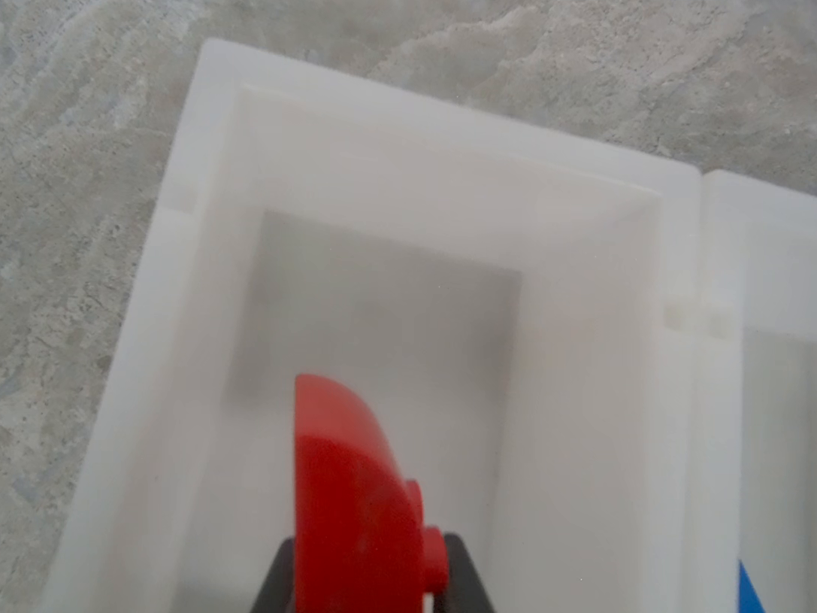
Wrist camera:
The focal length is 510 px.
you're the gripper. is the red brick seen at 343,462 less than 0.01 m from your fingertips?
nope
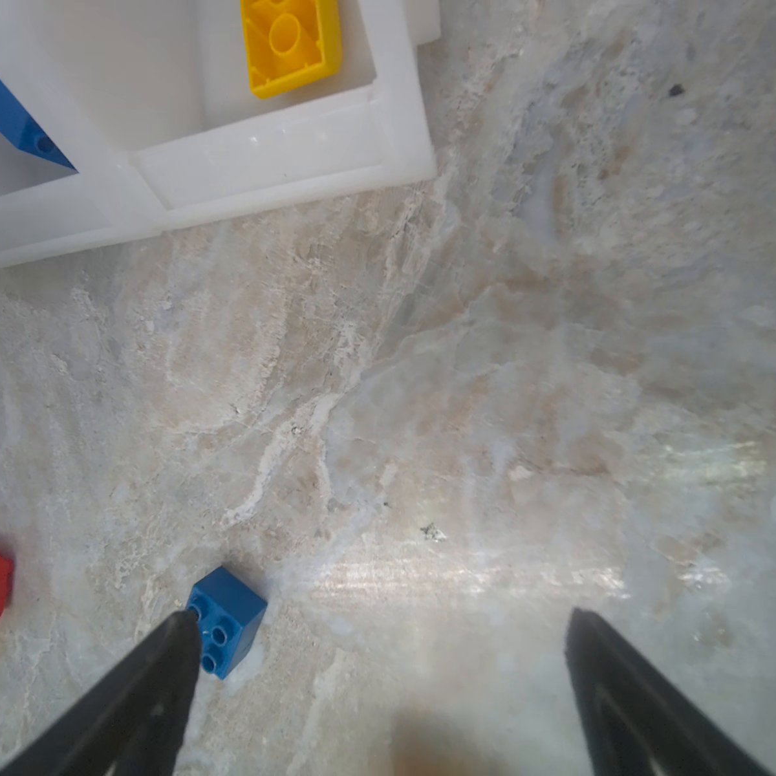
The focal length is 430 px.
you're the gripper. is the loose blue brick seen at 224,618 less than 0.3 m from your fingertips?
yep
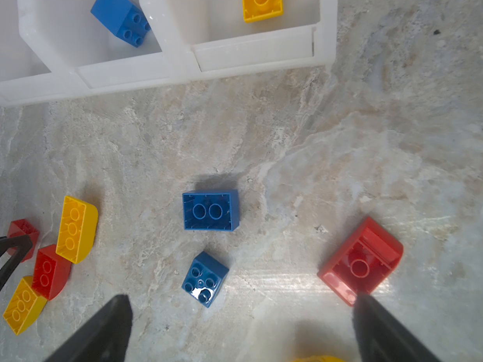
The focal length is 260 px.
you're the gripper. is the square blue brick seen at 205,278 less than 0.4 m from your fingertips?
yep
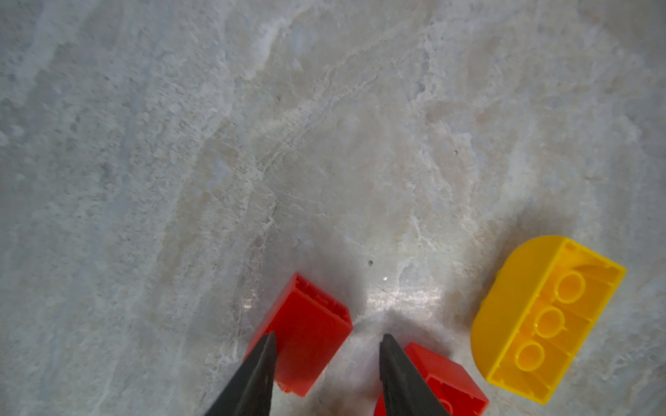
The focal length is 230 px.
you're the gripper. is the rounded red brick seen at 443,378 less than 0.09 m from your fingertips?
yep
